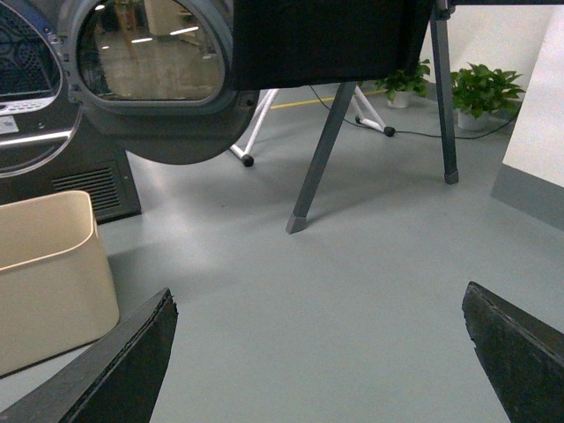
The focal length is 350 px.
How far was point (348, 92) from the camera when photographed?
0.913 m

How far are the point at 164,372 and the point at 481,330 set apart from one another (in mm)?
84

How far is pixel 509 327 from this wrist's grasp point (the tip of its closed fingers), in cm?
4.9

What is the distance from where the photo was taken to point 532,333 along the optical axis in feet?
0.249

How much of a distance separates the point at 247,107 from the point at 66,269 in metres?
0.544

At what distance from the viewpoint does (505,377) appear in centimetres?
8.3

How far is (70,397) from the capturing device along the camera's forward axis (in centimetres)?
6.2

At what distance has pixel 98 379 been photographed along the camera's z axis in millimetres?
66

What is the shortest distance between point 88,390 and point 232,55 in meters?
0.829

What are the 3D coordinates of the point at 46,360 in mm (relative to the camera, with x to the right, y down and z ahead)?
(-498, 306, 733)

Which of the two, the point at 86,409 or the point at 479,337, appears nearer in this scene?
the point at 86,409

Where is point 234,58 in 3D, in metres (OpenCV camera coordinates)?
(-0.102, -0.338, 0.750)

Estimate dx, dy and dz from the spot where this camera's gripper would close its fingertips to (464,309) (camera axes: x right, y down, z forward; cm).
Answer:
(4.4, 0.4, -0.1)

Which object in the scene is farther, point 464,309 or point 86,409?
point 464,309

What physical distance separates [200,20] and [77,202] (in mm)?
511

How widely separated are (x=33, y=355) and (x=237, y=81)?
0.715 metres

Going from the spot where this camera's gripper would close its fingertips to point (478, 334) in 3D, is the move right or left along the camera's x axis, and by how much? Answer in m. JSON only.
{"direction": "right", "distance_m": 0.044}

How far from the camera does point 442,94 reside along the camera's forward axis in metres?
1.169

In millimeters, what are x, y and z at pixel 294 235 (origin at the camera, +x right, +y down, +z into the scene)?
(36, 58, 1026)

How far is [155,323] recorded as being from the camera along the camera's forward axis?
0.086 m

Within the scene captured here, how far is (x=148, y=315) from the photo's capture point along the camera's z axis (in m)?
0.085

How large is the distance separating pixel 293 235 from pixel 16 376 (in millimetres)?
708

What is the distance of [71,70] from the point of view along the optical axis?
0.852 m
